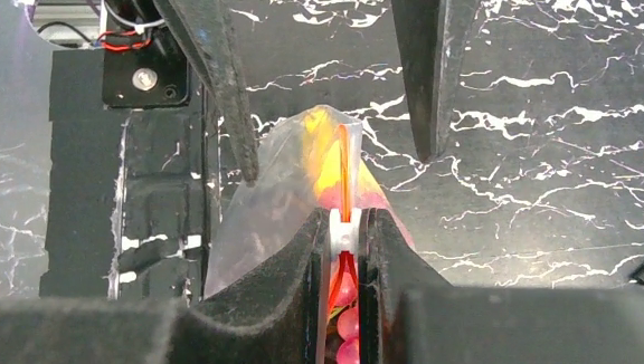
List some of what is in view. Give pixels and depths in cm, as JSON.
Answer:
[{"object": "slider", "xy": [344, 239], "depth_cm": 13.9}]

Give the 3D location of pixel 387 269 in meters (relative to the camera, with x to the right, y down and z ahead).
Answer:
(0.013, 0.017, 0.092)

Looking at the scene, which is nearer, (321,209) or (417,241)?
(321,209)

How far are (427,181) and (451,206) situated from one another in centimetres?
2.9

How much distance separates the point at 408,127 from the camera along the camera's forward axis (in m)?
0.43

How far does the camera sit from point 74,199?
40.6 cm

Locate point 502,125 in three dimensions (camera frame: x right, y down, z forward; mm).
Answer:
(166, -52, 430)

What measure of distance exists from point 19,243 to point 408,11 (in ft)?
1.20

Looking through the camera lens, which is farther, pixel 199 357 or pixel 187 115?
pixel 187 115

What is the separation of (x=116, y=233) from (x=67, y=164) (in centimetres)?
7.1

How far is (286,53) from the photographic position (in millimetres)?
440

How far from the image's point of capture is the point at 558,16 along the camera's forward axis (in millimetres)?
458

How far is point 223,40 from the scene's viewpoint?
0.13 m

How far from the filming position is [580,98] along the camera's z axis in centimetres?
43.8

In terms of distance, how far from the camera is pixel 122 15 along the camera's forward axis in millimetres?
417

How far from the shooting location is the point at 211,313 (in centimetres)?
7.1

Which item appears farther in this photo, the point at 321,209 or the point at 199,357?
the point at 321,209

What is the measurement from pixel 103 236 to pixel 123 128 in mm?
89
